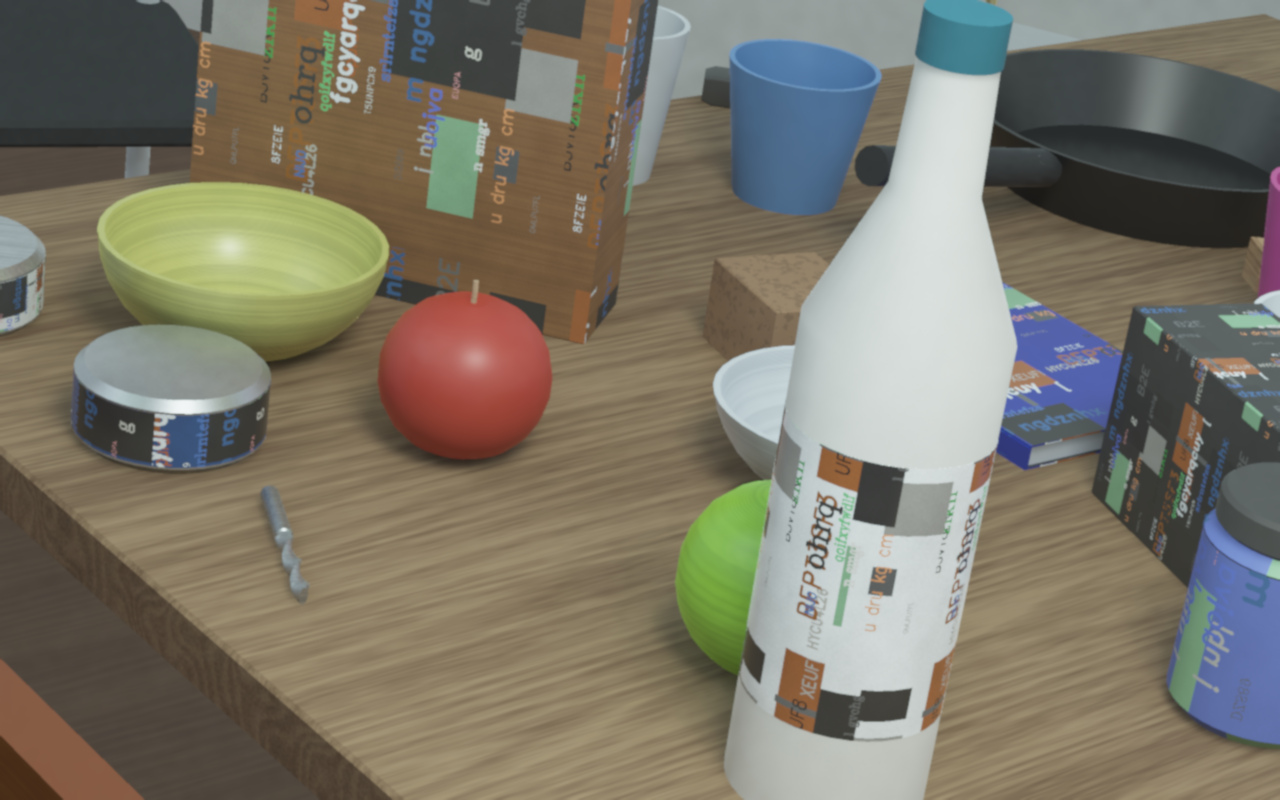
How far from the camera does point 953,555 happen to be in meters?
0.99

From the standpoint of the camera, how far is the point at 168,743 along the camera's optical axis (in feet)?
9.02

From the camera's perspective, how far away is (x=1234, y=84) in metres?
1.79

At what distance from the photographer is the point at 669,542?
1220mm

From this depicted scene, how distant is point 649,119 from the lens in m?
1.58

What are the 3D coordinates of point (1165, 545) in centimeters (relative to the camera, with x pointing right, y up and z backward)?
(23.3, -6.5, -126.0)

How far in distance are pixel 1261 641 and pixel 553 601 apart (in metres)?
0.28

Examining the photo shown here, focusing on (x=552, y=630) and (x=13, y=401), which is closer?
(x=552, y=630)

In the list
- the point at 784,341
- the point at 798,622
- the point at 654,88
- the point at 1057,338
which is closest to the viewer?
the point at 798,622

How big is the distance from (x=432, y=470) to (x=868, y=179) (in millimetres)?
354

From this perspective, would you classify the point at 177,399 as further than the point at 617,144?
No

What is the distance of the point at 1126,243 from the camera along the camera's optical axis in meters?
1.62

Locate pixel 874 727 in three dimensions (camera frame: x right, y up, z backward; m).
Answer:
(0.084, -0.117, -1.014)

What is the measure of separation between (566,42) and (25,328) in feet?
0.94

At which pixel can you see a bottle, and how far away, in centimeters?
[883,457], 96.7 centimeters

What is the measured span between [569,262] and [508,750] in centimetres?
38.1

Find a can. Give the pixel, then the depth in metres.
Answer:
(170, 399), 1.201 metres

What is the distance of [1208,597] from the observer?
1117 millimetres

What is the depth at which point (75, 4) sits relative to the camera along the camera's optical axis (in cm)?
328.0
